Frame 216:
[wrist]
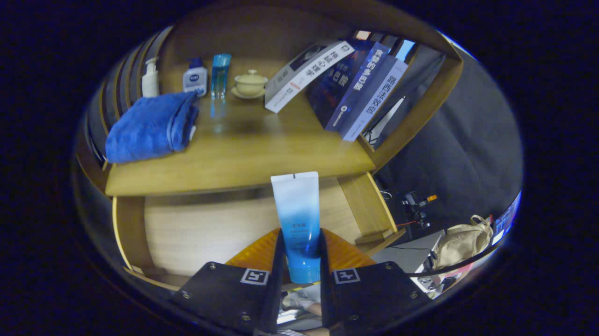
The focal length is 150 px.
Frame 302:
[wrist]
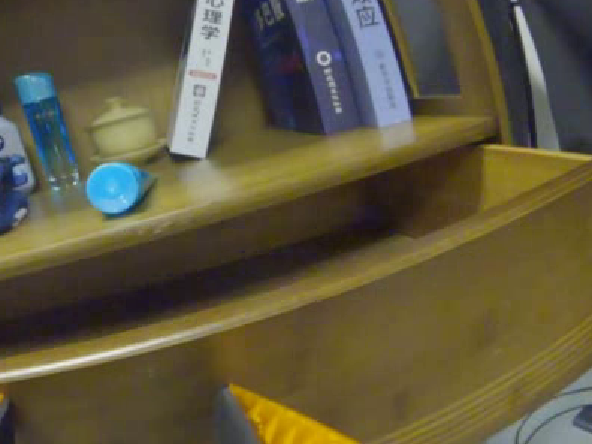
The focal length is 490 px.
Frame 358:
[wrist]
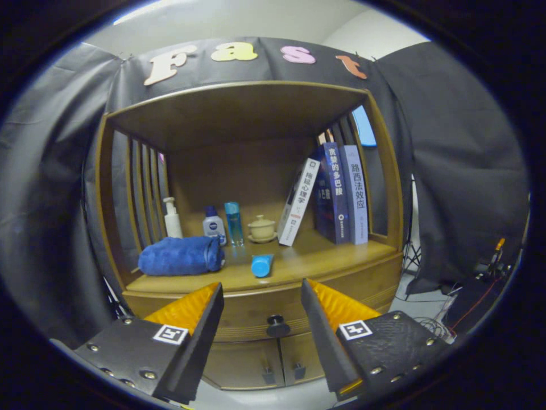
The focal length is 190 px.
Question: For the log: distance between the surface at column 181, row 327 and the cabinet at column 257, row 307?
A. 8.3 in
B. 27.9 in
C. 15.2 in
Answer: A

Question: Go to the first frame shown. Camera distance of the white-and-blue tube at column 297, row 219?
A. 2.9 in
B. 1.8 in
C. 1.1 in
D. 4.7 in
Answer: D

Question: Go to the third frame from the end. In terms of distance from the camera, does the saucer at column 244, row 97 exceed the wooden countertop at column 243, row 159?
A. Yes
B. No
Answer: A

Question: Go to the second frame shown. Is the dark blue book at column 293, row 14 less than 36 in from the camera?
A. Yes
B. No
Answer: A

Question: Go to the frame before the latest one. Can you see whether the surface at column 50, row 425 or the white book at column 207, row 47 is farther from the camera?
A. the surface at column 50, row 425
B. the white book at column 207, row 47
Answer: B

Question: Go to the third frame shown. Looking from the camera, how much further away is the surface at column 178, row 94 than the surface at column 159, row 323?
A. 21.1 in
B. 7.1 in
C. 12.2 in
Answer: B

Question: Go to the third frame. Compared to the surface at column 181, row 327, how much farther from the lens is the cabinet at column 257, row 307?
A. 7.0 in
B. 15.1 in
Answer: A

